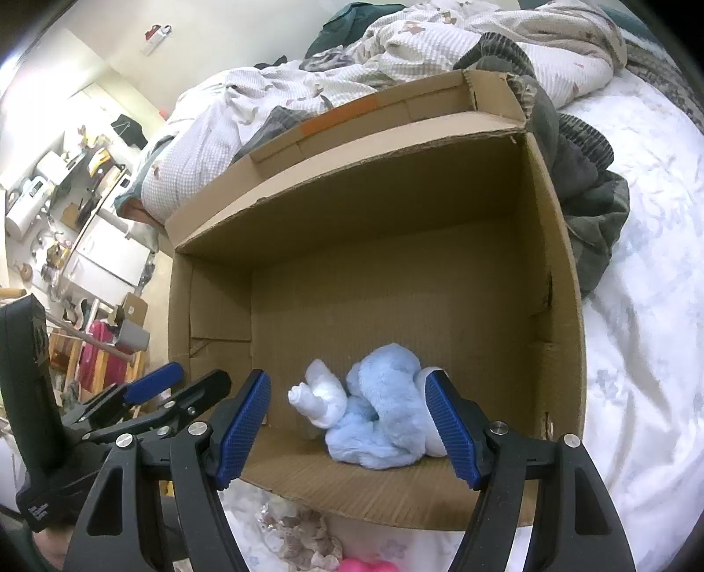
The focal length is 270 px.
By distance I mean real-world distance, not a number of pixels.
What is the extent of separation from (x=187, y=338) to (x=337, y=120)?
279 mm

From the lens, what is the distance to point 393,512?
0.352ft

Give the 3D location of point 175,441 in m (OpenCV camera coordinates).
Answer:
(-0.052, 0.041, 0.061)

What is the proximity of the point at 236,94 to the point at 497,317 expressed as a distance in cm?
75.1

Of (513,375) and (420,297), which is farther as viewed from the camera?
(420,297)

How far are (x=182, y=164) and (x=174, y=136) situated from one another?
0.757ft

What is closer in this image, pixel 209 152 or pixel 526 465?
pixel 526 465

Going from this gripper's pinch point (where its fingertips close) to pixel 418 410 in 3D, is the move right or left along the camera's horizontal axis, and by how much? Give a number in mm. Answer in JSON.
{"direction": "right", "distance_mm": 41}

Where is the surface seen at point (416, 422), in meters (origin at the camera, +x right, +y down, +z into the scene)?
(0.041, 0.072, 0.152)

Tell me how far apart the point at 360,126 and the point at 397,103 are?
5.0cm

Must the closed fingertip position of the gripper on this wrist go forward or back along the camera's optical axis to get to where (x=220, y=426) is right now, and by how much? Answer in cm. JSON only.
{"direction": "back", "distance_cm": 5.7}

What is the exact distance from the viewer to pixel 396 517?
10.2cm

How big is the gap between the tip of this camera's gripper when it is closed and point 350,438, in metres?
0.070

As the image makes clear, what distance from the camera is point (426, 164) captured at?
12.2 centimetres

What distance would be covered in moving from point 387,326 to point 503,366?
97 millimetres

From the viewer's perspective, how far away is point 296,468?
16.4cm

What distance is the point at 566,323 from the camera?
0.292 ft

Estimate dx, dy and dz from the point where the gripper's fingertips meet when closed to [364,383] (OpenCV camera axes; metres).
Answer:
(0.008, 0.013, 0.038)

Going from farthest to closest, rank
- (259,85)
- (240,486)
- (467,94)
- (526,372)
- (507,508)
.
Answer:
(259,85)
(240,486)
(467,94)
(526,372)
(507,508)

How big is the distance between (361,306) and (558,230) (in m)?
0.167

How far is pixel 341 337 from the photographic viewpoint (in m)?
0.235

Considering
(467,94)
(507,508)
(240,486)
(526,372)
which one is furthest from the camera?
(240,486)

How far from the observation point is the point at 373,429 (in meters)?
0.171

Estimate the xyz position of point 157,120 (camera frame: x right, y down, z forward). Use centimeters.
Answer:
(-237.7, -227.2, 210.1)

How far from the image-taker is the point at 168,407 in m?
0.109

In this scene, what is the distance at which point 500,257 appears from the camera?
0.180 metres
